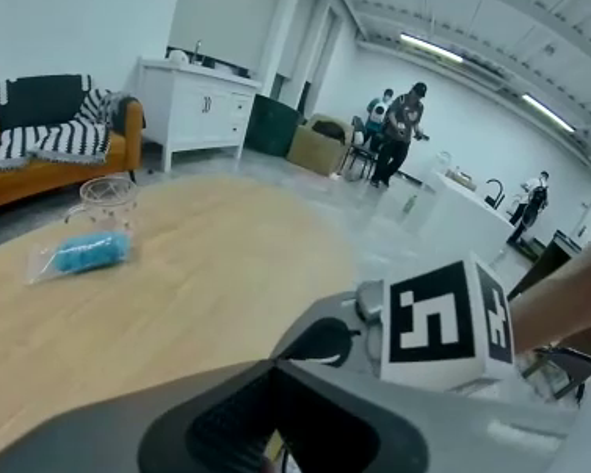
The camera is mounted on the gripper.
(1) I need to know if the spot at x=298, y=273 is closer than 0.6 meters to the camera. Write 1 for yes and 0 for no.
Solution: 1
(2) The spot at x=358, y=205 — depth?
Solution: 232.4 centimeters.
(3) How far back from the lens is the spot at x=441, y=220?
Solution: 196.0 centimeters.
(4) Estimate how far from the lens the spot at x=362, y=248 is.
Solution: 161.0 centimeters.
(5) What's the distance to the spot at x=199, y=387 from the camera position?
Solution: 7.3 centimeters.
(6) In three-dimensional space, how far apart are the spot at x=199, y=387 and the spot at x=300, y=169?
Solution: 277.8 centimeters.
